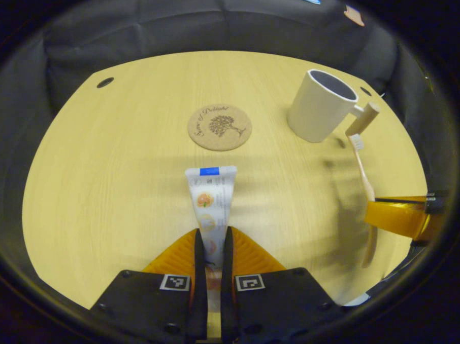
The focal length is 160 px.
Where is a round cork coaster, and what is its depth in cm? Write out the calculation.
Location: (219, 127)
Edges: (187, 127), (251, 127)
Size in the image = 251 - 187 = 64 px
Real size ≈ 9.1 cm
Depth = focal length × real size / size in the image = 160 × 9.1 / 64 = 22.8 cm
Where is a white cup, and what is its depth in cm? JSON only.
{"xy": [325, 100], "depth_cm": 14.5}
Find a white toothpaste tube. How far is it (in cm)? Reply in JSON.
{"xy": [210, 181], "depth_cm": 13.8}
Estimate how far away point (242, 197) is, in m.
0.17
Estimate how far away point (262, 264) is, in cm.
8.2
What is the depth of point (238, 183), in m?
0.18
